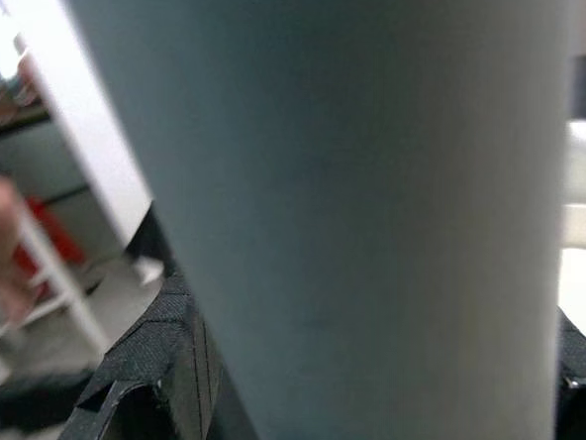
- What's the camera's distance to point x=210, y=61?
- 4.0 cm.
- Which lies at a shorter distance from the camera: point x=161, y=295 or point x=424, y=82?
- Point x=424, y=82 sits closer.
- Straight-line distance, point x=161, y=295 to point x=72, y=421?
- Approximately 2.5 cm.
